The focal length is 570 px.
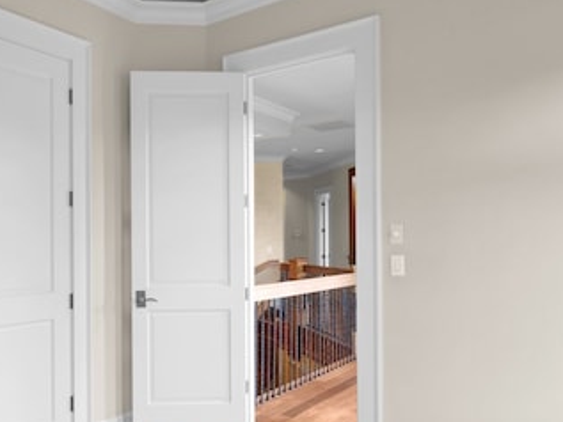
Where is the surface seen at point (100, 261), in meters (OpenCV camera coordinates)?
(-1.14, 0.32, 3.43)

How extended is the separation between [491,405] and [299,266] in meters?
5.22

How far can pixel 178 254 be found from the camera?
362cm

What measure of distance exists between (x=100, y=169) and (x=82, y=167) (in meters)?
0.17

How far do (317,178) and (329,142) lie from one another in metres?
3.83

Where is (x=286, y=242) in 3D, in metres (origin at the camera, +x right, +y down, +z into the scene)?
(0.06, 0.71, 12.96)

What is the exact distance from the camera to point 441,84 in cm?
322

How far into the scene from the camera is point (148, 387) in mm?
3522

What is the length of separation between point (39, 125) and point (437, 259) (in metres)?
2.28

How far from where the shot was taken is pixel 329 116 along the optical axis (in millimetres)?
7611

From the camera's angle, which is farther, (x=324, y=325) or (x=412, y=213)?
(x=324, y=325)

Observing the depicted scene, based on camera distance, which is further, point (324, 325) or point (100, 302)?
point (324, 325)

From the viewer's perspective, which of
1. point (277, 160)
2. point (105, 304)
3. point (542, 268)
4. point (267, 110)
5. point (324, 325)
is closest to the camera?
point (542, 268)

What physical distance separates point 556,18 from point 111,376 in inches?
121

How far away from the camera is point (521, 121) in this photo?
302 cm

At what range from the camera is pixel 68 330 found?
318cm

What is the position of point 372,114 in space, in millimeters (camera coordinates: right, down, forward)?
(474, -527, 3373)

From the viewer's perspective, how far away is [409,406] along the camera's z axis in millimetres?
3208

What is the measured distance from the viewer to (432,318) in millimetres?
3175

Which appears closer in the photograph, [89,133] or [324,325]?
[89,133]

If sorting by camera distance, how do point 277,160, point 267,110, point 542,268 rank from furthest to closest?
point 277,160
point 267,110
point 542,268

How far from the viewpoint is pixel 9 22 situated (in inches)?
116

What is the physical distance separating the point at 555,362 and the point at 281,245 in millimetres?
7490
